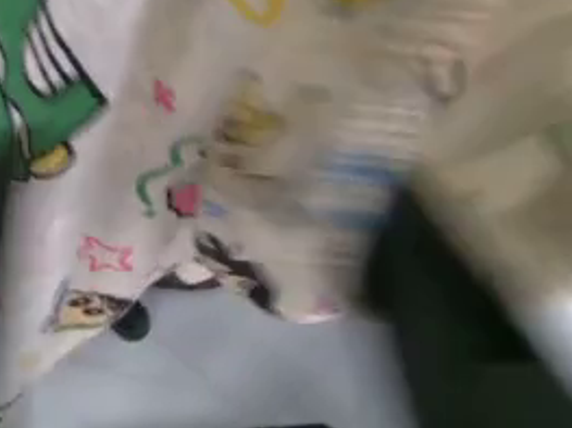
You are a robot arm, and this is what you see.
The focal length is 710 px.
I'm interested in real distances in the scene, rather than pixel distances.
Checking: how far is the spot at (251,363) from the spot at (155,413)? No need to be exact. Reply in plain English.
Between the spot at (251,363) and the spot at (155,413), the distance is 13 centimetres.

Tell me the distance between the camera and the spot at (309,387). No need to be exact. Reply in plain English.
In this image, the depth of the spot at (309,387) is roughly 86 centimetres.

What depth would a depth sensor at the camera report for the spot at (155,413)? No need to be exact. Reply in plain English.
The distance from the camera to the spot at (155,413) is 79 centimetres.

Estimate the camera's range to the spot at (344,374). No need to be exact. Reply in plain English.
The camera sees the spot at (344,374) at a depth of 88 centimetres.

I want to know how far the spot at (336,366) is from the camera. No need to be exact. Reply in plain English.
In camera coordinates, the spot at (336,366) has a depth of 88 centimetres.

